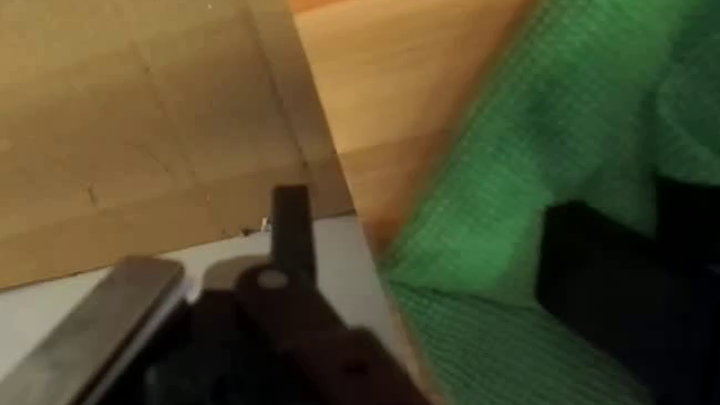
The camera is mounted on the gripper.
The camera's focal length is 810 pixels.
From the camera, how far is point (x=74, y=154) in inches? 10.8
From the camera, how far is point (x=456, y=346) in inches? 6.5
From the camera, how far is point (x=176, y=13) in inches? 9.8
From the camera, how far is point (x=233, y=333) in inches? 4.7
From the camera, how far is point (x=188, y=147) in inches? 10.6
